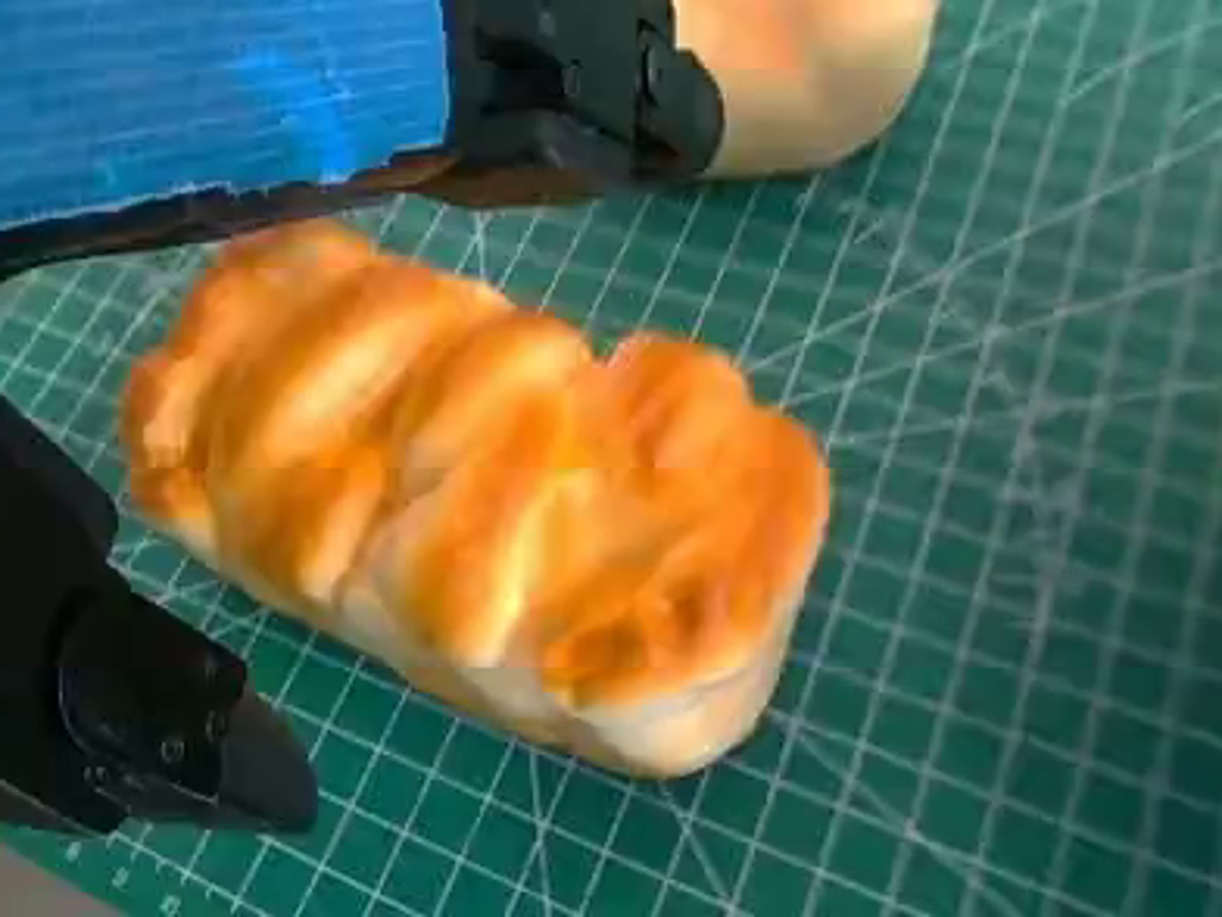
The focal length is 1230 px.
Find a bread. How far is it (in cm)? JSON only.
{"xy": [568, 538], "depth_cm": 16.6}
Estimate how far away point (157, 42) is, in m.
0.067
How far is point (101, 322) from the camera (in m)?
0.249
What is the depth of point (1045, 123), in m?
0.233
